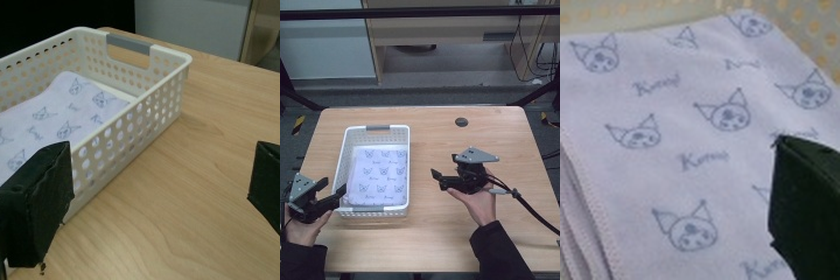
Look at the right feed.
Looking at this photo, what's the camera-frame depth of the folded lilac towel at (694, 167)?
0.231 m

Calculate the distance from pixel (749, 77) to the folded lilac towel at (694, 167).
0.074 m

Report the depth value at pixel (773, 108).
0.269 m

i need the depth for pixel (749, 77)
0.279 m

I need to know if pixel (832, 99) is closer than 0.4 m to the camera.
Yes

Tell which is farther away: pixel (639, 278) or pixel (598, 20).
Pixel (598, 20)

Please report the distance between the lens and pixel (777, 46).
0.299 m

